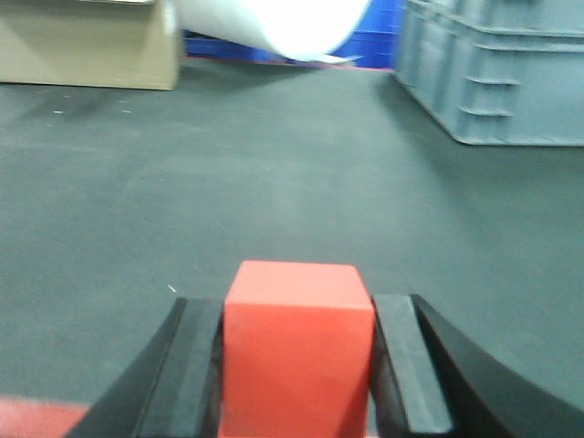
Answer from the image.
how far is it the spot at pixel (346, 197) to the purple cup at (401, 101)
I'd need a view that shows the purple cup, and this one doesn't.
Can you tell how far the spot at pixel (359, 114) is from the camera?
The depth is 1.06 m.
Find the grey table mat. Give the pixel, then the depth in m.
(275, 182), 0.77 m
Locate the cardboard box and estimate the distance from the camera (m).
(87, 50), 1.09 m
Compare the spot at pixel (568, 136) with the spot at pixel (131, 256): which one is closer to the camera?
The spot at pixel (131, 256) is in front.
